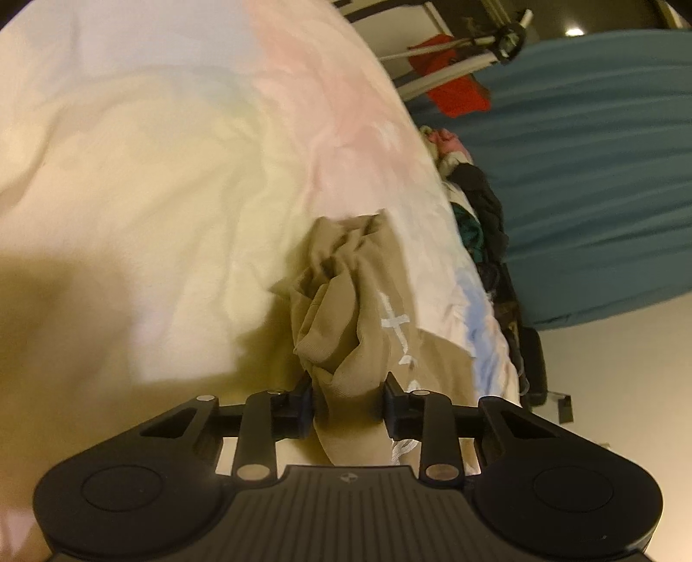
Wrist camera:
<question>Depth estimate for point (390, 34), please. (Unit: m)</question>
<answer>Measured from the camera, point (390, 34) is 1.151 m away.</answer>
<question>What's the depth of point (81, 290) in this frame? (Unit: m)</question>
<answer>From the viewpoint of this photo, point (81, 290) is 0.092 m away.</answer>
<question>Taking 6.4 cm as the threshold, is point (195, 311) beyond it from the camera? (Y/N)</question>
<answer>Y</answer>
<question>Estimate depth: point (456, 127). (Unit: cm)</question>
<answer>The camera sees point (456, 127) at a depth of 136.0 cm.</answer>
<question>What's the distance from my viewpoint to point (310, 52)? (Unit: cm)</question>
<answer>The range from the camera to point (310, 52) is 26.5 cm.</answer>
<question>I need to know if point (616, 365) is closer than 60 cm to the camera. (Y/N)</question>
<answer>N</answer>
